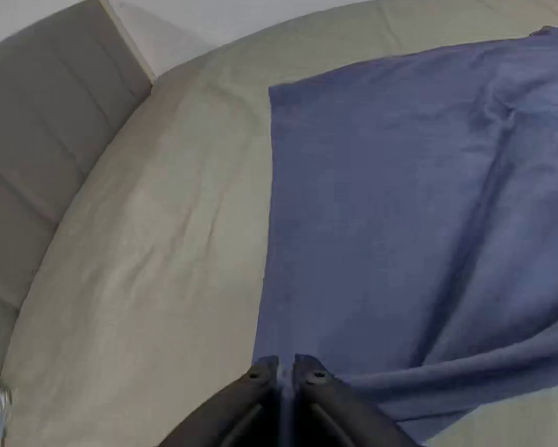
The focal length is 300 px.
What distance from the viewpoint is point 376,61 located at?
392 millimetres

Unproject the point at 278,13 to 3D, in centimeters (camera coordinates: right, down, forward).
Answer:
(-0.5, -63.9, 75.8)

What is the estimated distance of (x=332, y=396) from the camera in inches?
2.97

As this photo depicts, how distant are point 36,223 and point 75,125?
24.0cm

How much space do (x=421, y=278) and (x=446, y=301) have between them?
0.072 feet

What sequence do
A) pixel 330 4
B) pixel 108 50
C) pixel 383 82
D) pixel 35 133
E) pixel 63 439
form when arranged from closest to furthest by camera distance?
pixel 63 439, pixel 383 82, pixel 35 133, pixel 108 50, pixel 330 4

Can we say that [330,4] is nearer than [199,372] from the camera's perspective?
No

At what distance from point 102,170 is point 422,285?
0.577 metres

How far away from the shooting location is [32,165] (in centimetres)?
40.4

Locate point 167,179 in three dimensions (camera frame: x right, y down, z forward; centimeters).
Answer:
(-14.8, -5.9, 37.7)

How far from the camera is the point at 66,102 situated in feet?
1.617

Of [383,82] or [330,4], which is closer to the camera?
[383,82]

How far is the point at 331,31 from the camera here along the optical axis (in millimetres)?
575

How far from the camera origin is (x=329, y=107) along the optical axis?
0.339 m

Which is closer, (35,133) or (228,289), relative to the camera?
(228,289)

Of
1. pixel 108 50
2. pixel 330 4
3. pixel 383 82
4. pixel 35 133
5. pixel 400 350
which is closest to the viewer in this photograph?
pixel 400 350

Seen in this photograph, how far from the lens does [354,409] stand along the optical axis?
6.8cm

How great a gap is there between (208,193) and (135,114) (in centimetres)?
52.0

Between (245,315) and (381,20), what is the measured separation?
0.681 metres

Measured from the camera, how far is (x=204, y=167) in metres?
0.361

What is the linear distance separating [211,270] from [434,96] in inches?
11.79

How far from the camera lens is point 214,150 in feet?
1.251

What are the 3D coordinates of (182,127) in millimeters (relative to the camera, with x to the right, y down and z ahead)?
(-165, -164, 475)
